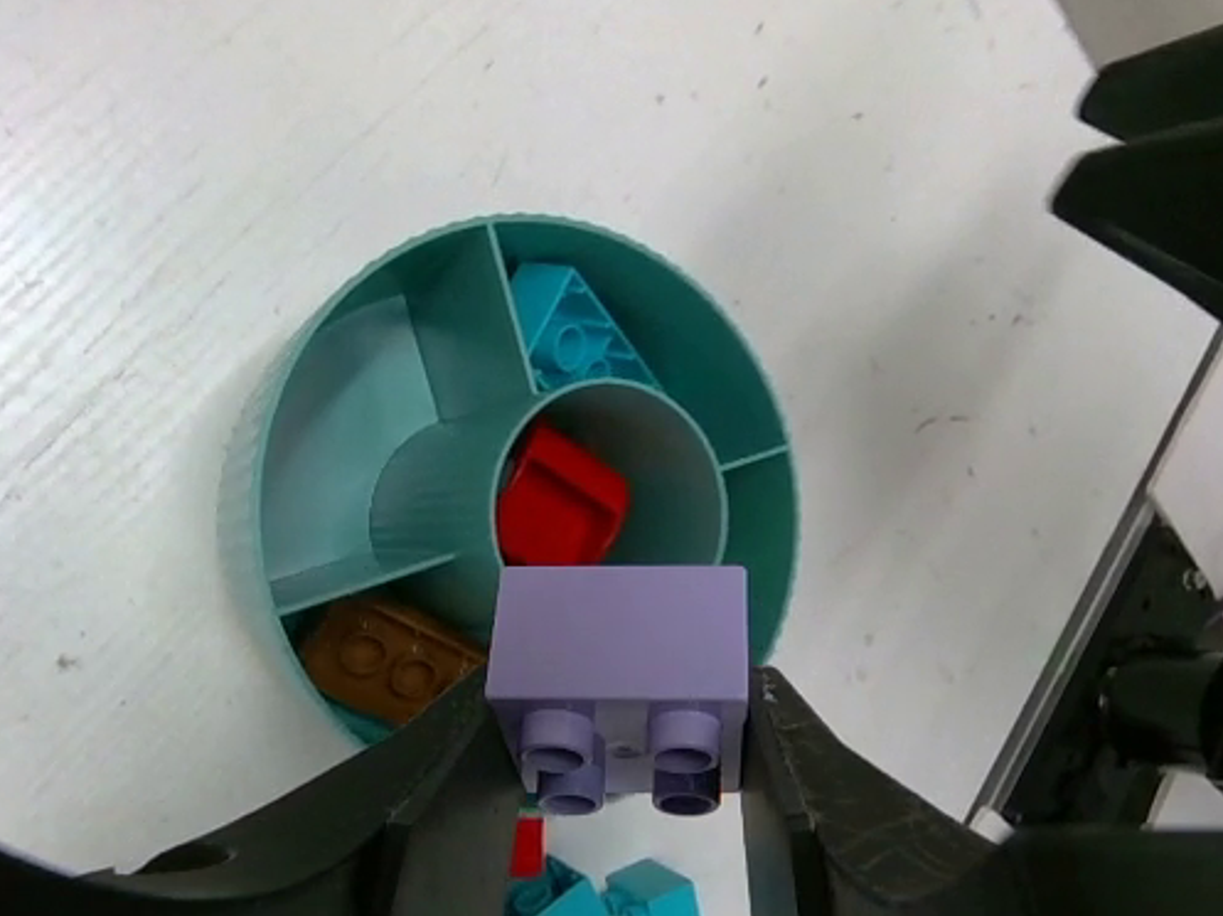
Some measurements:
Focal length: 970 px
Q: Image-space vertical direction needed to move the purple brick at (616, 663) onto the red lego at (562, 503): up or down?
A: up
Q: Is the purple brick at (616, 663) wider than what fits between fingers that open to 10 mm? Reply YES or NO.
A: YES
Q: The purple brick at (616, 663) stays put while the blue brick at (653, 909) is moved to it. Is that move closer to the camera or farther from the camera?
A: closer
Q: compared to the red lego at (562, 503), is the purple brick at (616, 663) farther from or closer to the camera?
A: closer
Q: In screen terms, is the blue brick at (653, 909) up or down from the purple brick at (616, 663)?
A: down
